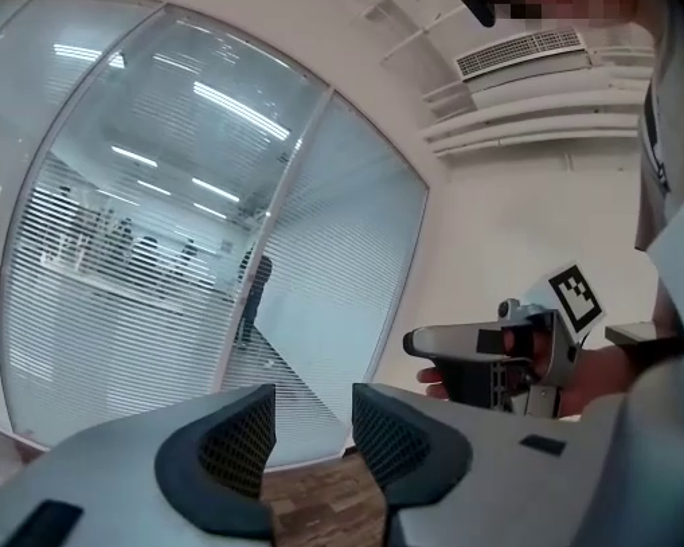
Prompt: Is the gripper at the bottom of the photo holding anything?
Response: No, there is nothing between its two fingers.

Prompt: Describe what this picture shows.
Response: A tilted wide-angle view past two gripper fingers shows a glass wall with striped blinds, a room with long ceiling lights behind it, and a person's hand at the right with a second device that has a black-and-white square marker.

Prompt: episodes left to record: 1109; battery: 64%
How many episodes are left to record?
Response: There are 1109 episodes left to record.

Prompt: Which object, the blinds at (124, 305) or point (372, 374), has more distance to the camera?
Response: Point (372, 374).

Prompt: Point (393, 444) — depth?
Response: 6.2 centimeters.

